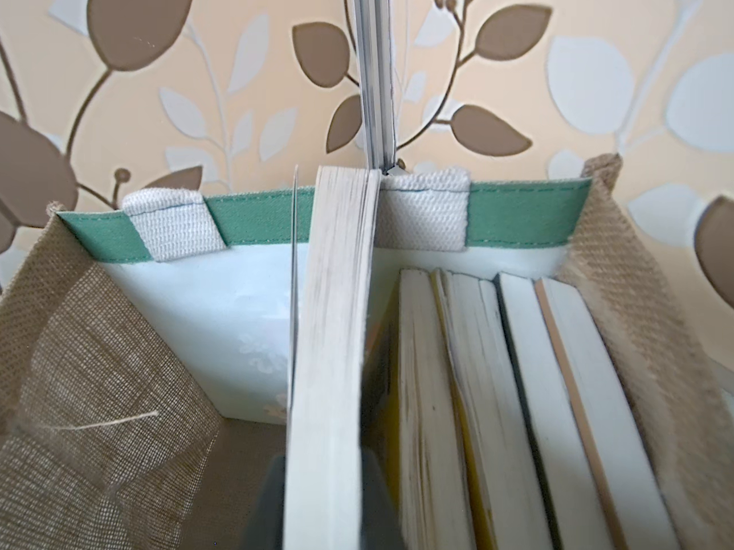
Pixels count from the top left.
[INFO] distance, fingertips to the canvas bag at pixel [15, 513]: 7 in.
